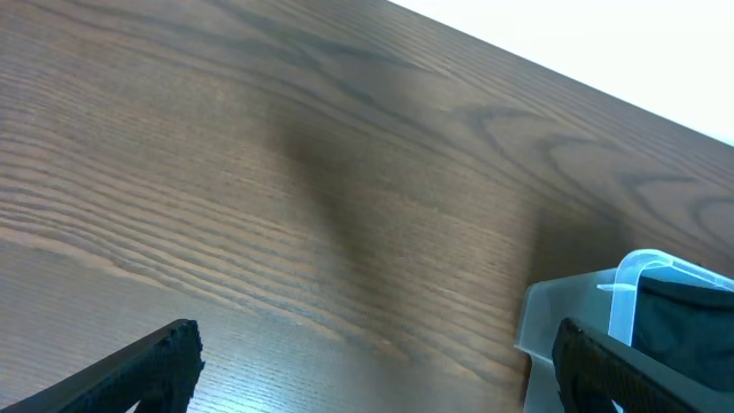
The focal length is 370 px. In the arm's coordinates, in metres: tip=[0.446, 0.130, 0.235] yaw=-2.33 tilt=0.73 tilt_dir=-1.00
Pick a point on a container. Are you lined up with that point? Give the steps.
Container: at (592, 297)
Going straight down, the gripper lands at: (309, 310)
Error right in the picture ~ 0.195 m
Error up in the picture ~ 0.013 m
Picture right, in the arm's axes = (cos(yaw), sin(yaw)) = (cos(-2.33), sin(-2.33)) = (-0.688, -0.725)
Picture up, in the arm's axes = (-sin(yaw), cos(yaw)) = (0.725, -0.688)
Move = error right * picture right + error up * picture up = 0.195 * (-0.688, -0.725) + 0.013 * (0.725, -0.688) = (-0.125, -0.150) m
Goal = tip + move = (0.446, 0.130) + (-0.125, -0.150) = (0.321, -0.020) m
Distance to move = sqrt((-0.125)**2 + (-0.150)**2) = 0.195 m
Lined up (within 0.02 m)? 0.195 >= 0.02, so no
